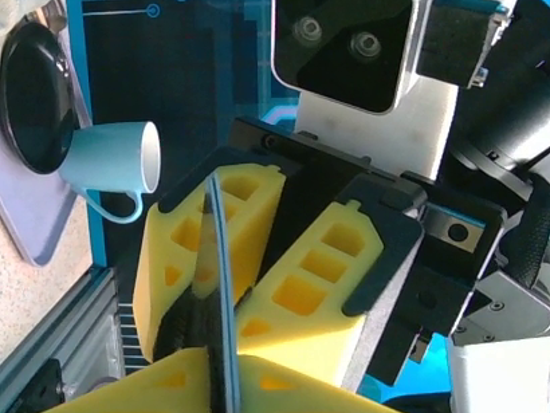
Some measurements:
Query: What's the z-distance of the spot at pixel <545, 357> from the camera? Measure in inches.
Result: 12.3 in
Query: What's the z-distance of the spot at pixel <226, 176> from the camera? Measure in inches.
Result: 6.2 in
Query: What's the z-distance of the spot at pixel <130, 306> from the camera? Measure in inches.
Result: 31.1 in
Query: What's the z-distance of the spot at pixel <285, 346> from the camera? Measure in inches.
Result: 4.6 in
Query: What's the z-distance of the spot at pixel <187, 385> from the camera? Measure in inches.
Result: 3.0 in
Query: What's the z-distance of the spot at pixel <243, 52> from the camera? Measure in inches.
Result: 26.8 in
